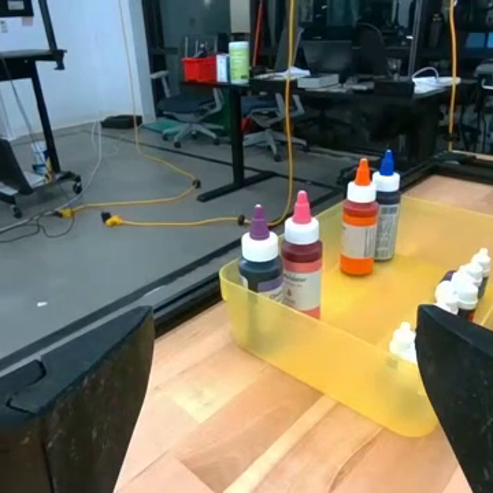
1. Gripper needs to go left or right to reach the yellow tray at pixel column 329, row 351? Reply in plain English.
To reach the yellow tray at pixel column 329, row 351, the hand has to go right.
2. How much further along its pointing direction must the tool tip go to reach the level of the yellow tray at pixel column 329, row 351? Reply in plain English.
The forward offset of the yellow tray at pixel column 329, row 351 from the gripper's fingertips along the gripper's axis is 16.4 centimeters.
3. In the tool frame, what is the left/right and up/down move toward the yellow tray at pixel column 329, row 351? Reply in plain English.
To center the yellow tray at pixel column 329, row 351 on the tool axis, the gripper moves 4.6 centimeters right and 11.2 centimeters down.
